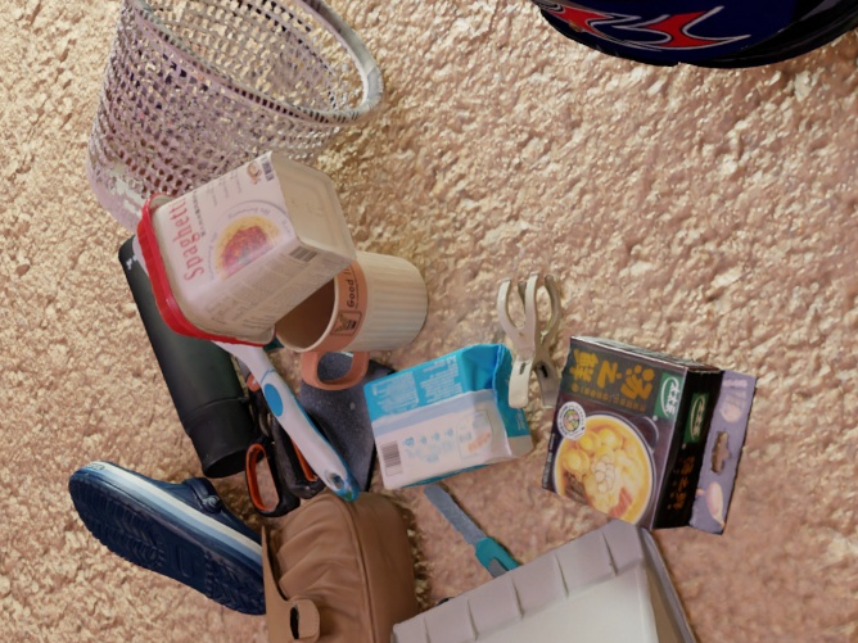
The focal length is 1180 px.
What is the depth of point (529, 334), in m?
0.85
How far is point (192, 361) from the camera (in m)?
1.08
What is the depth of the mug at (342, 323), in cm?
94.8
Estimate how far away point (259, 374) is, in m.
0.97
